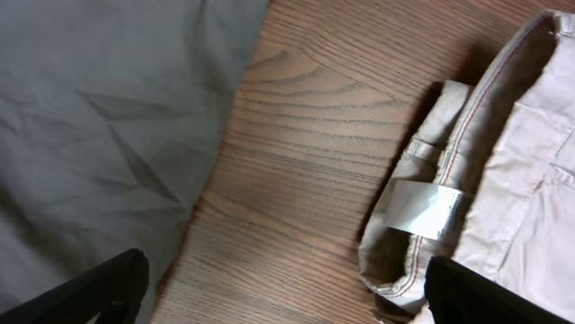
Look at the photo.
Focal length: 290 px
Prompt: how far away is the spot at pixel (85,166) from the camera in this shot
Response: 7.0 inches

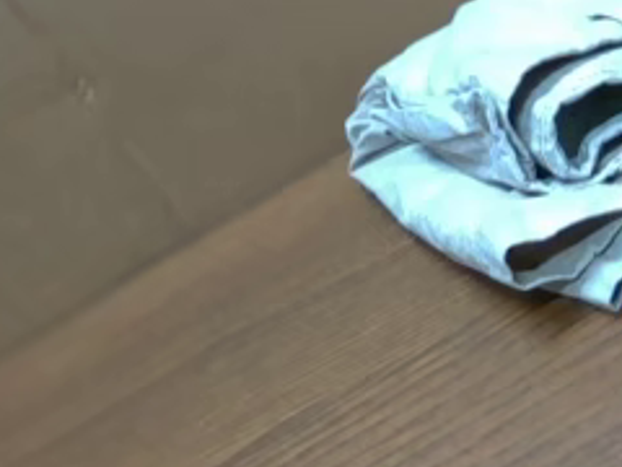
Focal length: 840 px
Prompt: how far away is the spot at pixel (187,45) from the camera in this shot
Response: 23.5 inches

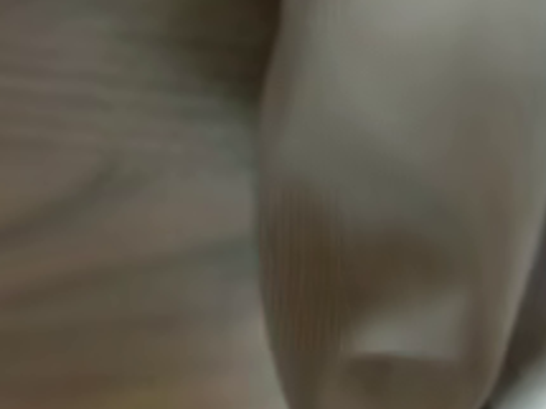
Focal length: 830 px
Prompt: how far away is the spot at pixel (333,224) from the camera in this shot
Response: 3.3 inches

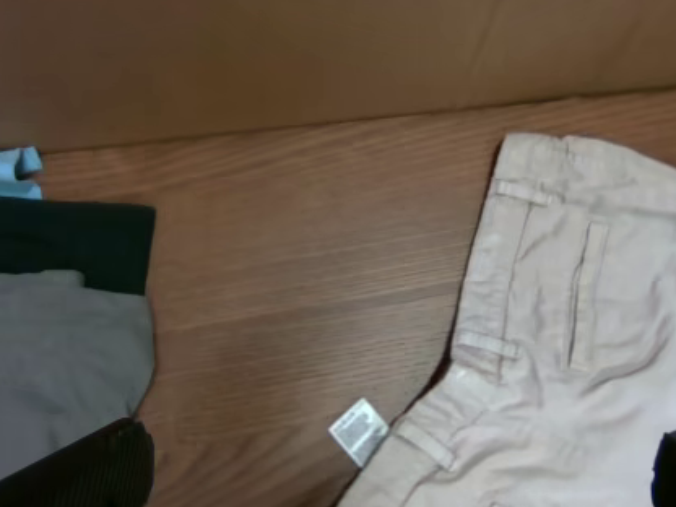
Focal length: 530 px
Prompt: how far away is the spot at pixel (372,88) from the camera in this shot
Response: 17.4 inches

